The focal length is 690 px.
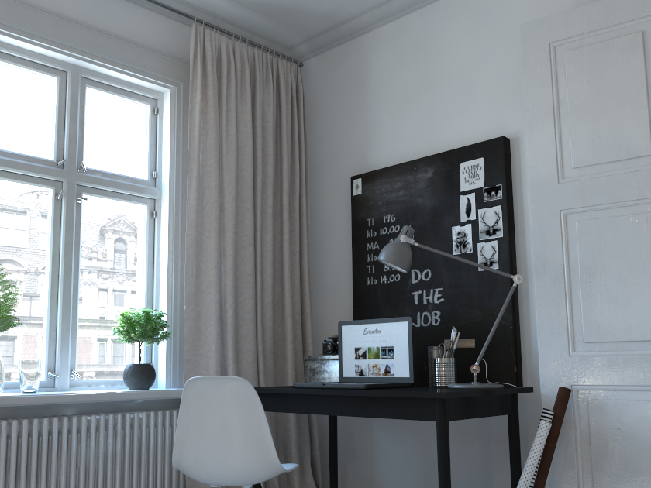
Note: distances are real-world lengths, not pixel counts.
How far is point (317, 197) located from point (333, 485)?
164 centimetres

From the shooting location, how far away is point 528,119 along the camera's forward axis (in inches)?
119

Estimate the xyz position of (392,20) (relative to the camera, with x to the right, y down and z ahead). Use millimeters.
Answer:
(370, -1238, 3872)

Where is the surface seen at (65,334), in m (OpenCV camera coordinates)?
(-1.22, 0.42, 3.17)

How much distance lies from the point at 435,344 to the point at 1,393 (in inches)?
77.4

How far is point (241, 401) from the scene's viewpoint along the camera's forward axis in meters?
2.53

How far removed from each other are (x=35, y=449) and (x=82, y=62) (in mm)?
1842

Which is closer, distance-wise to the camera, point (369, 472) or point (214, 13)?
point (369, 472)

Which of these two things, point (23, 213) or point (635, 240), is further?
point (23, 213)

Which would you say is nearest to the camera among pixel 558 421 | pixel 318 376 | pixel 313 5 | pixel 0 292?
pixel 558 421

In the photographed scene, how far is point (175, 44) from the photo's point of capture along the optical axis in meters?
3.79

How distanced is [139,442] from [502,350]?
5.69 feet

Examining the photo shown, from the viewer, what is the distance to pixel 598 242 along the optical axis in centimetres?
279

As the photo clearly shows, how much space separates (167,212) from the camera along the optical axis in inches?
142

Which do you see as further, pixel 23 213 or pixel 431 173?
pixel 431 173

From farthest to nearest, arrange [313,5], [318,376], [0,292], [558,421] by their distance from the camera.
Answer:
1. [313,5]
2. [318,376]
3. [0,292]
4. [558,421]

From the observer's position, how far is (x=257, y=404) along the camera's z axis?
8.33 ft

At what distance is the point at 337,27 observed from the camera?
404 cm

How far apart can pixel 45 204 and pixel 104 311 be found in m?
0.59

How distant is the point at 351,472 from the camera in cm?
369

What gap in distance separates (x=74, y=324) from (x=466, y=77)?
7.46 feet

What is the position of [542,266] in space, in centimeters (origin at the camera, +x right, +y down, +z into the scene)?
(91, 10, 290)

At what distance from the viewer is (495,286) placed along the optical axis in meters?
3.17
